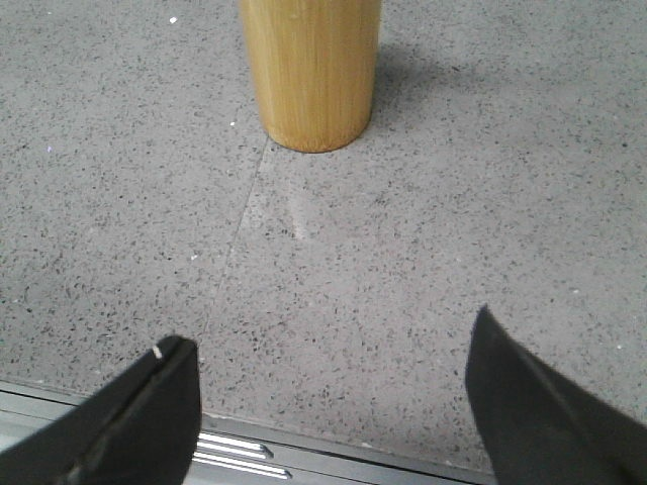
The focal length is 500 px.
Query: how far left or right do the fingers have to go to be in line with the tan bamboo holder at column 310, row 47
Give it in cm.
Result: left 0.9
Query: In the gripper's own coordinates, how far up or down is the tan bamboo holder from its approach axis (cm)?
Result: up 6.9
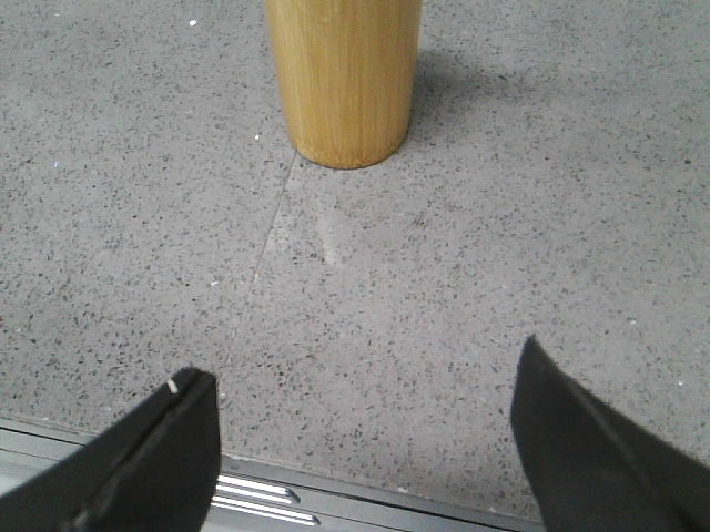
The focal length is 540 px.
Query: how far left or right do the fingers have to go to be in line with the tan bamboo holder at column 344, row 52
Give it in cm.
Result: left 0.8
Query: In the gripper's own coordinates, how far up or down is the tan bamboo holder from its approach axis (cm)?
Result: up 6.9
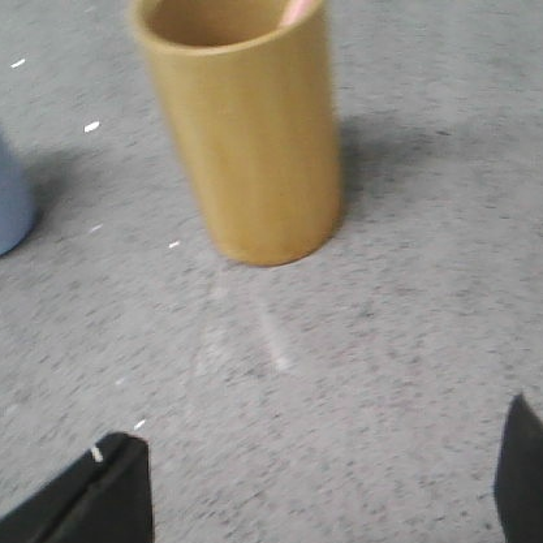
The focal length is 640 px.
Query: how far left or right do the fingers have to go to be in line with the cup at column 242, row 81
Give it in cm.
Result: left 2.9
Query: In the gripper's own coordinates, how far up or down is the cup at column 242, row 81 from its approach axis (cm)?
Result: up 6.2
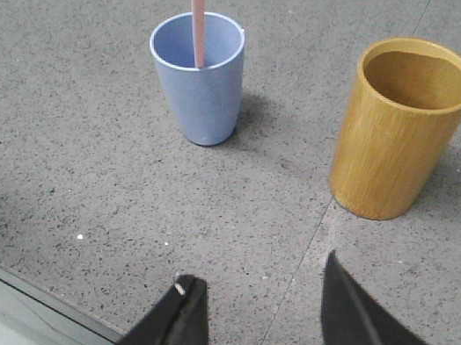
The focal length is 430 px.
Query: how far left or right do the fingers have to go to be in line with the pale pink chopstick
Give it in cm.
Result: left 4.2
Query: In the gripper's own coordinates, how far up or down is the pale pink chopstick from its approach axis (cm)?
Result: up 7.3
